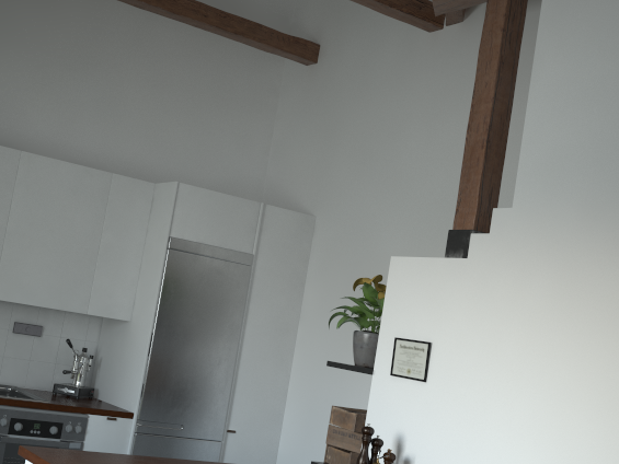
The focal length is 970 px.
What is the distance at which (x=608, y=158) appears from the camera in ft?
12.6

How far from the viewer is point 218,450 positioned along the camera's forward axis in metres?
6.14

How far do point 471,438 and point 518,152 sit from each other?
1.69 meters

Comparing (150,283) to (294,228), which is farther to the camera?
(294,228)

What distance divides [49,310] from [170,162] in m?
1.34

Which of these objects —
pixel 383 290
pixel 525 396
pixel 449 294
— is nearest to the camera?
pixel 525 396

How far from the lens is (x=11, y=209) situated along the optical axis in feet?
18.7

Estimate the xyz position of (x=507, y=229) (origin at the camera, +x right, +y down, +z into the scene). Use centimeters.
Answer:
(85, -1, 422)

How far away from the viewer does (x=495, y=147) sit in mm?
4525

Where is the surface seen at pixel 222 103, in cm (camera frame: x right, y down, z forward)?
(-63, -94, 706)

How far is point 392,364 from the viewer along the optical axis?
15.2 feet

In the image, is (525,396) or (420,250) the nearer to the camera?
(525,396)

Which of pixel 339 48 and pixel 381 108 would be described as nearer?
pixel 381 108

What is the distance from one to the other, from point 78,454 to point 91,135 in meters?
3.10

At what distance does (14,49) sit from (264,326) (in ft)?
7.94

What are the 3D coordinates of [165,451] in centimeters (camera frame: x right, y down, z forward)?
(-88, 135, 593)

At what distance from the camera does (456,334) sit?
4.35 metres

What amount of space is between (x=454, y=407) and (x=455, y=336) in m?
0.31

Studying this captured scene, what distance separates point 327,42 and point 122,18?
4.74 ft

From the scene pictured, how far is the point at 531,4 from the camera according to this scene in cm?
531

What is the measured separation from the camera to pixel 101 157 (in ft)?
21.4

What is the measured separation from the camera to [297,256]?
6517 millimetres

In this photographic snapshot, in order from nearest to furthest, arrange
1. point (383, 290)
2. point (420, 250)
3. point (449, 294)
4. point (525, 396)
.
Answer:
1. point (525, 396)
2. point (449, 294)
3. point (383, 290)
4. point (420, 250)
